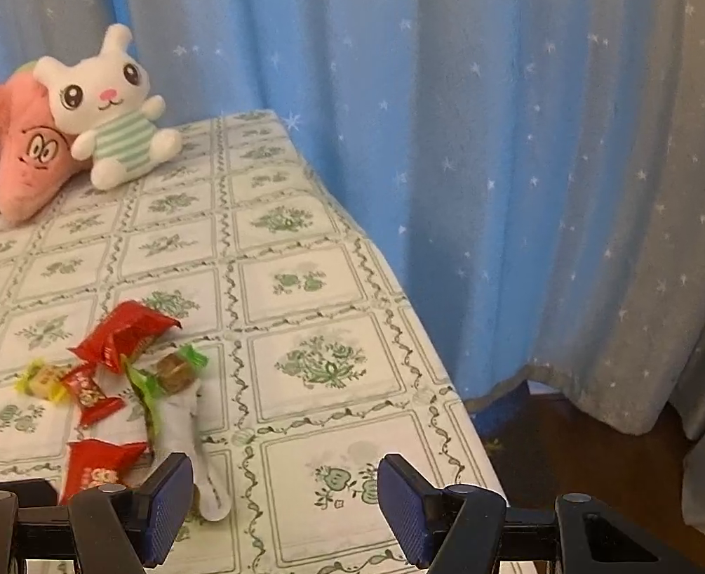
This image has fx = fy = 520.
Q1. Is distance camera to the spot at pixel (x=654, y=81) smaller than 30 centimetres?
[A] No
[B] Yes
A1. A

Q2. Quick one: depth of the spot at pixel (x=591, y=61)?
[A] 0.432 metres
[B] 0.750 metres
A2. B

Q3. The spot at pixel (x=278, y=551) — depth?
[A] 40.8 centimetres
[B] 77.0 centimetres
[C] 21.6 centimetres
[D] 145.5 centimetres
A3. C

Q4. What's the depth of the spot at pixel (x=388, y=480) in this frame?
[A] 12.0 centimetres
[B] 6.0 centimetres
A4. A

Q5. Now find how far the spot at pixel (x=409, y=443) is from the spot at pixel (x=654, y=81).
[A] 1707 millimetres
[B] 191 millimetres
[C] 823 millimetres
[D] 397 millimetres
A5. C

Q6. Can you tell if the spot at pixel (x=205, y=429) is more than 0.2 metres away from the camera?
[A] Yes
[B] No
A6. A

